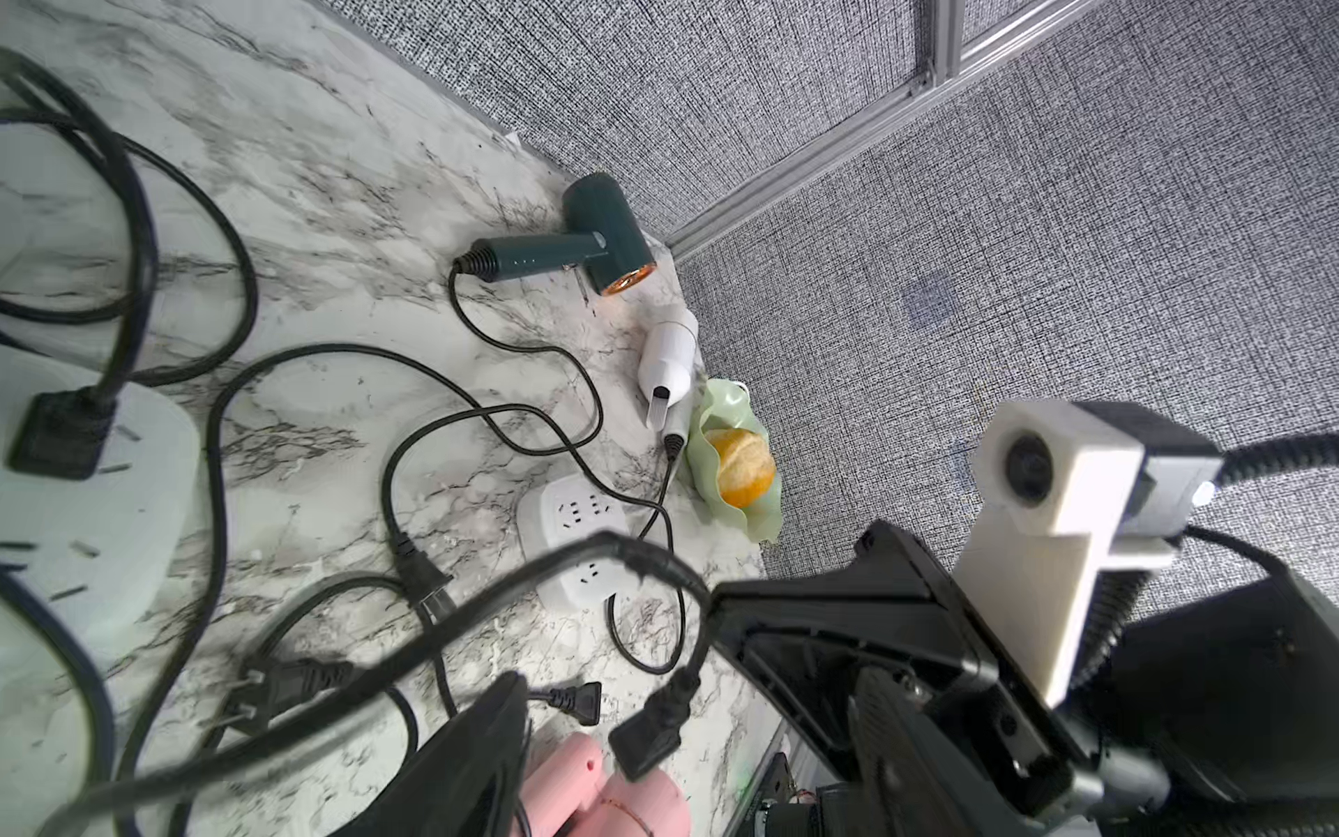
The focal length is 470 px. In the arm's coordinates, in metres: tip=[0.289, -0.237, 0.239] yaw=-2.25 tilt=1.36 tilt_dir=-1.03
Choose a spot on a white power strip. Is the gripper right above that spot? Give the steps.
White power strip: at (565, 510)
Going straight down, the gripper lands at: (224, 765)
Offset right in the picture ≈ 0.128 m
Offset up in the picture ≈ 0.161 m
Picture right, in the arm's axes = (cos(yaw), sin(yaw)) = (cos(-2.25), sin(-2.25)) = (-0.628, -0.778)
Picture up, in the arm's axes = (-sin(yaw), cos(yaw)) = (0.778, -0.628)
Move = offset right · picture right + offset up · picture up = 0.128 · (-0.628, -0.778) + 0.161 · (0.778, -0.628) = (0.045, -0.201) m
Goal = tip + move = (0.289, -0.237) + (0.045, -0.201) = (0.334, -0.438) m
Length of the move = √(0.045² + (-0.201)²) = 0.206 m
Lined up (within 0.02 m)? 0.206 ≥ 0.02, so no
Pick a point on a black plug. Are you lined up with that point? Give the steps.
Black plug: at (579, 699)
Going straight down, the gripper lands at: (224, 765)
Offset right in the picture ≈ 0.187 m
Offset up in the picture ≈ 0.051 m
Picture right, in the arm's axes = (cos(yaw), sin(yaw)) = (cos(-2.25), sin(-2.25)) = (-0.628, -0.778)
Picture up, in the arm's axes = (-sin(yaw), cos(yaw)) = (0.778, -0.628)
Move = offset right · picture right + offset up · picture up = 0.187 · (-0.628, -0.778) + 0.051 · (0.778, -0.628) = (-0.078, -0.178) m
Goal = tip + move = (0.289, -0.237) + (-0.078, -0.178) = (0.211, -0.415) m
Length of the move = √((-0.078)² + (-0.178)²) = 0.194 m
Lined up (within 0.02 m)? 0.194 ≥ 0.02, so no
